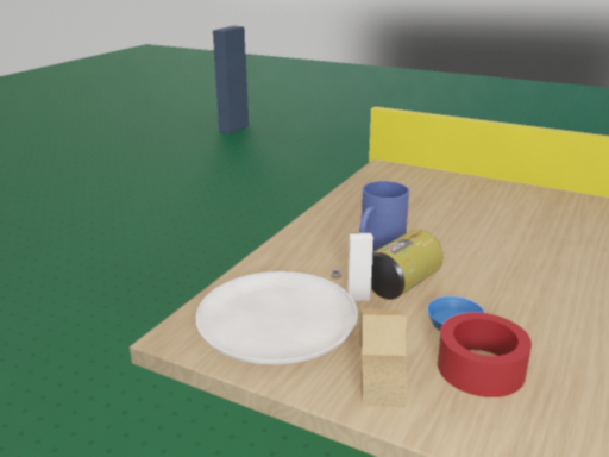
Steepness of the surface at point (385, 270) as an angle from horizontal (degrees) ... 90
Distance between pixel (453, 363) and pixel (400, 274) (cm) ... 18
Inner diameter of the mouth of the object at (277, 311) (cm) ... 21
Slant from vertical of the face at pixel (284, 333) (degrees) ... 90
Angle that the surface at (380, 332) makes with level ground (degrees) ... 62
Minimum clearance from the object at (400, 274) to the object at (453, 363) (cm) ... 11
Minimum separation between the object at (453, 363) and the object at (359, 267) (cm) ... 15
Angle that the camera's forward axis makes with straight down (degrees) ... 64
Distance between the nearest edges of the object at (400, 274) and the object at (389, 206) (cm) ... 2
